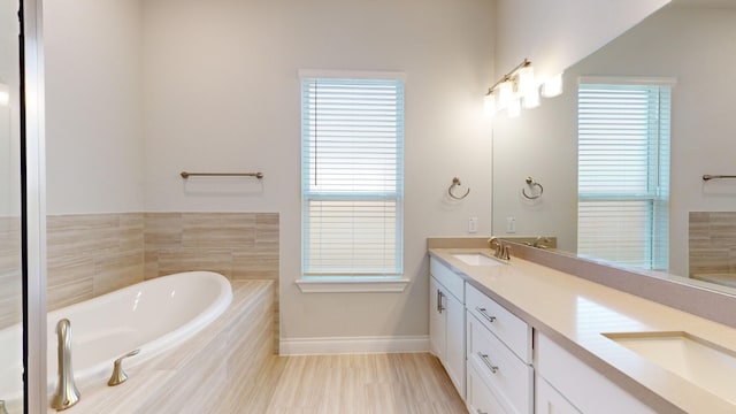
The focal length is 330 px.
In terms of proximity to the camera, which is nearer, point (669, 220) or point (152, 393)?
point (152, 393)

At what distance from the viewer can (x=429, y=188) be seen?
270cm

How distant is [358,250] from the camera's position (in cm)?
268

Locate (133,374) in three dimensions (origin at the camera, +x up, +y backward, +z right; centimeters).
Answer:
(-58, -115, -81)

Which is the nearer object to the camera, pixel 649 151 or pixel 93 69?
pixel 649 151

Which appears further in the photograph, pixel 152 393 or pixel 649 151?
pixel 649 151

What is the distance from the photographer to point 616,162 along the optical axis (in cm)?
155

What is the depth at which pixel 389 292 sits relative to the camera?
269 centimetres

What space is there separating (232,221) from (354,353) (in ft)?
4.66

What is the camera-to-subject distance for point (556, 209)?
2.01m

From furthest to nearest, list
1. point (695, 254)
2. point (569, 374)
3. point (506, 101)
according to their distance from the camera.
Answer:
point (506, 101)
point (695, 254)
point (569, 374)

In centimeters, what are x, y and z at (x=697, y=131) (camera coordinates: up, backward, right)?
(27, -118, 117)

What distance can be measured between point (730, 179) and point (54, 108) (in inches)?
120

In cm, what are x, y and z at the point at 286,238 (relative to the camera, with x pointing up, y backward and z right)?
(-25, -264, -64)

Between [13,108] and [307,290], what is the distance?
2.08 metres

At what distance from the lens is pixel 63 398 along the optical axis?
963 mm

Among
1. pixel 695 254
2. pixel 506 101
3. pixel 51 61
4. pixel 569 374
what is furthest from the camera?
pixel 506 101

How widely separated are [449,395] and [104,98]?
2.95m

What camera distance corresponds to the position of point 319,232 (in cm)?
266

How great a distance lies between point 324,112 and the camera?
2.63m

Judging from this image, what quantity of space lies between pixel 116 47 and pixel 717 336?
341 cm

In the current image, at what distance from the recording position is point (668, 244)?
132 cm

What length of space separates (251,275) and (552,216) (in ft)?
7.18
